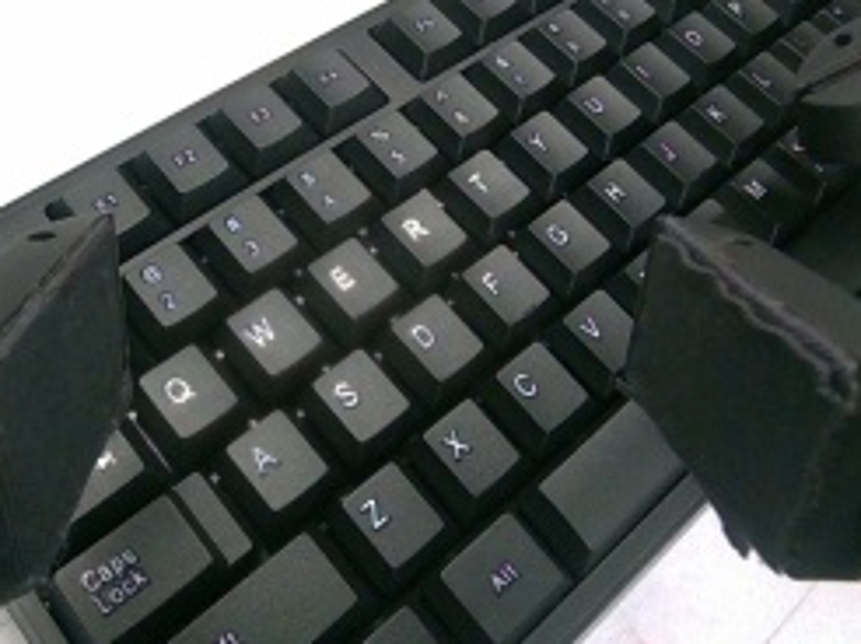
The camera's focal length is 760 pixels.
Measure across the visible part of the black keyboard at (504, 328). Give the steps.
Physical size ≈ 12.9 cm
Endpoints: (343, 30), (635, 568)
Size in pixels = √((635 - 343)² + (568 - 30)²) = 612 px
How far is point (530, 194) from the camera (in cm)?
15.8
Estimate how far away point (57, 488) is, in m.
0.09
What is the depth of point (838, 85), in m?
0.14
